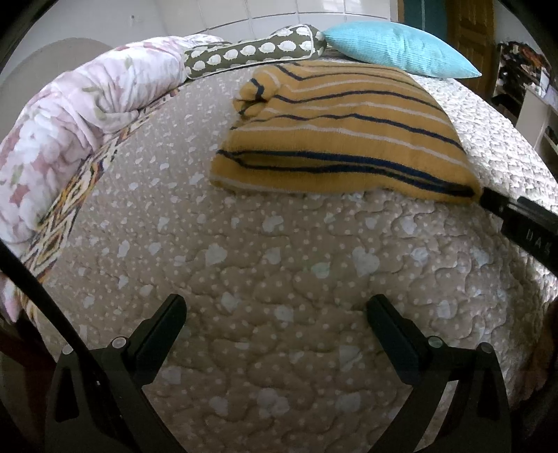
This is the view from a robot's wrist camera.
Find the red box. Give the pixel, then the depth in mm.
Not visible.
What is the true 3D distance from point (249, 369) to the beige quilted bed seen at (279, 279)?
54 mm.
